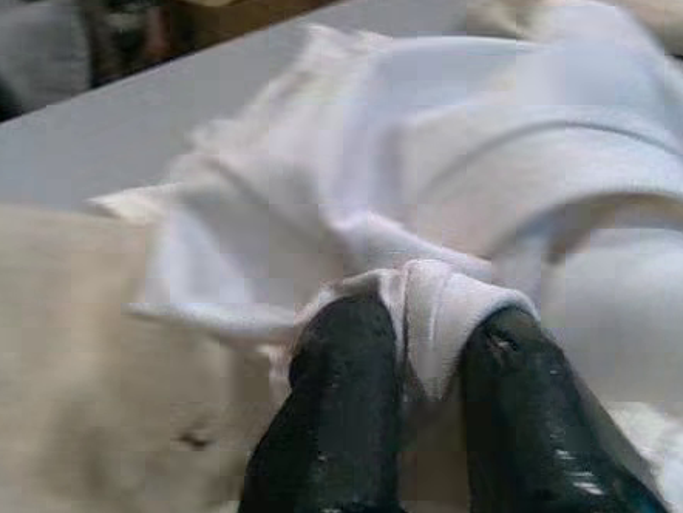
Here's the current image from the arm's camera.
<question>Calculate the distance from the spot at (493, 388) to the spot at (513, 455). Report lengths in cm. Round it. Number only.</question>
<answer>1</answer>
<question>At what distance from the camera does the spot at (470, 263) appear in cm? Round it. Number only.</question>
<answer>11</answer>
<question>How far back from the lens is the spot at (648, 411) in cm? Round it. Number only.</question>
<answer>9</answer>
